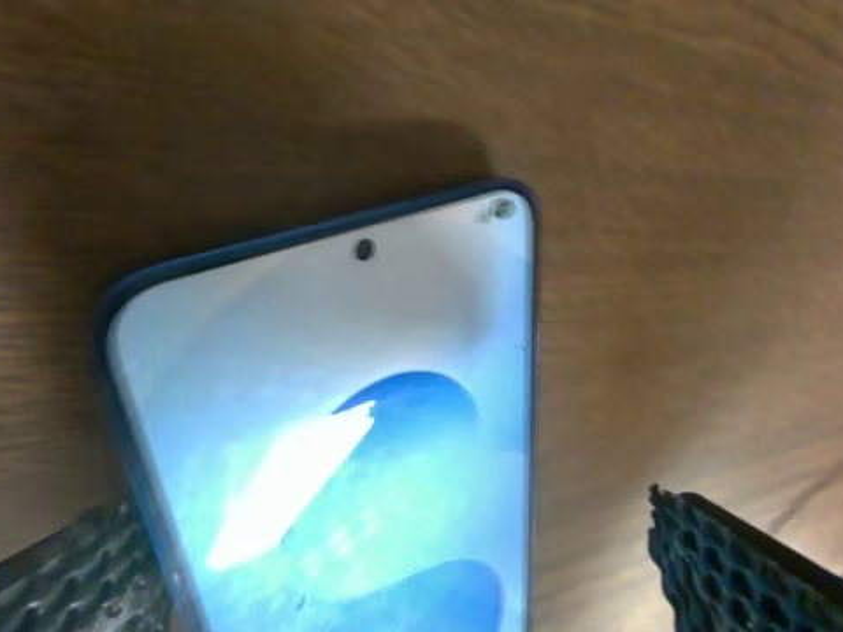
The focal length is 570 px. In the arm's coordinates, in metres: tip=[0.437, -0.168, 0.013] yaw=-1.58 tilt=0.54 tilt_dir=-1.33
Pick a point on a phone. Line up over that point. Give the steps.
Phone: at (315, 350)
Where the gripper would land: (402, 492)
Gap right in the image ~ -0.014 m
Gap up in the image ~ 0.030 m
Image right, in the arm's axes = (cos(yaw), sin(yaw)) = (cos(-1.58), sin(-1.58)) = (-0.009, -1.000)
Image up, in the arm's axes = (-sin(yaw), cos(yaw)) = (1.000, -0.009)
Move = gap right * image right + gap up * image up = -0.014 * (-0.009, -1.000) + 0.030 * (1.000, -0.009) = (0.030, 0.014) m
New position = tip + move = (0.437, -0.168) + (0.030, 0.014) = (0.467, -0.154) m
Distance to move = sqrt(0.030**2 + 0.014**2) = 0.033 m
Already lined up (within 0.02 m)? 0.033 >= 0.02, so no
